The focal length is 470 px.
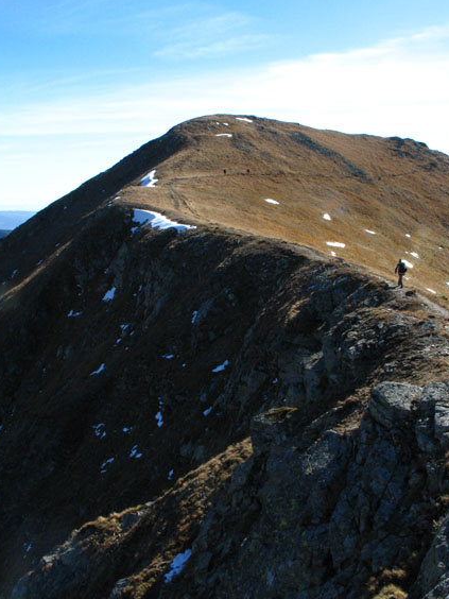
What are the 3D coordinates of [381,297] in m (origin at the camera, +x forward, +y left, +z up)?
(21.21, -7.07, 0.07)

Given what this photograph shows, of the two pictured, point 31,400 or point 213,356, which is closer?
point 213,356

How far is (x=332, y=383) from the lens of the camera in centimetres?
1911

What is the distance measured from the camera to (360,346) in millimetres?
18248

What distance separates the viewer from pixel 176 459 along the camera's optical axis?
26702mm

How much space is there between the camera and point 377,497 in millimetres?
11574

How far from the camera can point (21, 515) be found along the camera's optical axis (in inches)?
1326

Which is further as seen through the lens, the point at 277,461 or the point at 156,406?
the point at 156,406

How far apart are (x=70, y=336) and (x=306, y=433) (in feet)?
124

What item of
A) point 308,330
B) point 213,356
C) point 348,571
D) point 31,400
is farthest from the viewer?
point 31,400

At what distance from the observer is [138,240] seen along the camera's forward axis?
160 feet

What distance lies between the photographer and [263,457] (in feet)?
53.0

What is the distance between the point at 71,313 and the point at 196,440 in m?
29.9

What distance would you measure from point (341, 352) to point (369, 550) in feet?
30.6

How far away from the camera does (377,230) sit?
66910mm

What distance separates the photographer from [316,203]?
70.7 metres

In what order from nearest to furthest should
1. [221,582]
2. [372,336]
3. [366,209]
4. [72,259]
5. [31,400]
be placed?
1. [221,582]
2. [372,336]
3. [31,400]
4. [72,259]
5. [366,209]

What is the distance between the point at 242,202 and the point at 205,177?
12.8 metres

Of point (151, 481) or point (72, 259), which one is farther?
point (72, 259)

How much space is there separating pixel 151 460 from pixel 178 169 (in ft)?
186

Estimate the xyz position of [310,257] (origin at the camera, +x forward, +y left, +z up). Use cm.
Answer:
(3070, -558, 272)

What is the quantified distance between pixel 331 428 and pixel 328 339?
6857mm

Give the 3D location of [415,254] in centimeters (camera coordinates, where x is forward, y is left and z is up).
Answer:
(6316, -2559, 604)
